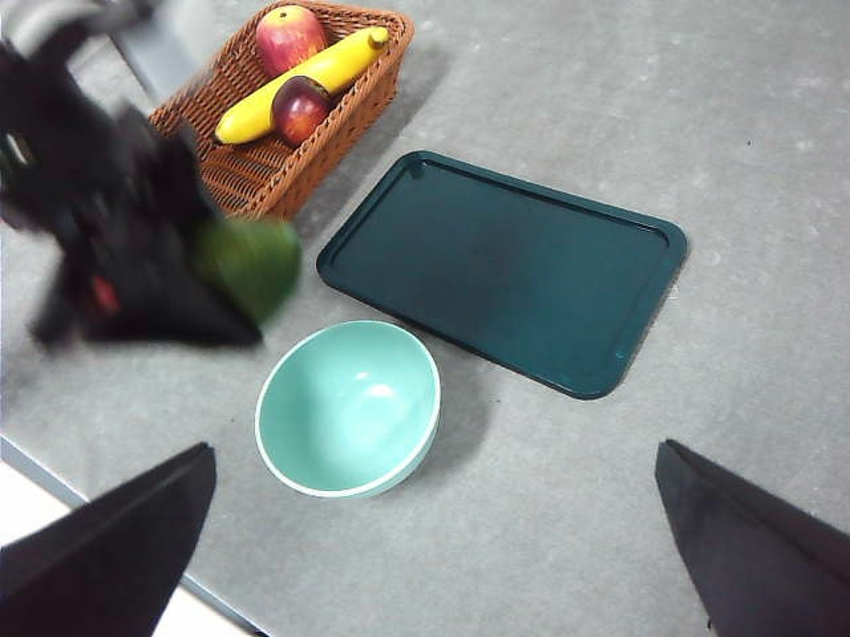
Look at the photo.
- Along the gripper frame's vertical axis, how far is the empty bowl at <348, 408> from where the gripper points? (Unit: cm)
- down by 14.3 cm
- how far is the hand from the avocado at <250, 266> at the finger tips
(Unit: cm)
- 20.3 cm
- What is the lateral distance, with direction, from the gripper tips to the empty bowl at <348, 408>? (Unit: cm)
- left by 6.2 cm
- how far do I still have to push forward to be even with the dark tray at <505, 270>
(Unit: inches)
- 13.7 in
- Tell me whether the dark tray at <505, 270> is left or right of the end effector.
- right
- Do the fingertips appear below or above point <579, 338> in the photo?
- below
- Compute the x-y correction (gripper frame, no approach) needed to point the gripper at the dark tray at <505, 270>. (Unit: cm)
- right by 5.5 cm, down by 6.4 cm
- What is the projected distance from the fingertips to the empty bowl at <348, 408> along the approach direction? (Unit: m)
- 0.269 m
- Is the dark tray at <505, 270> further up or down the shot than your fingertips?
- up
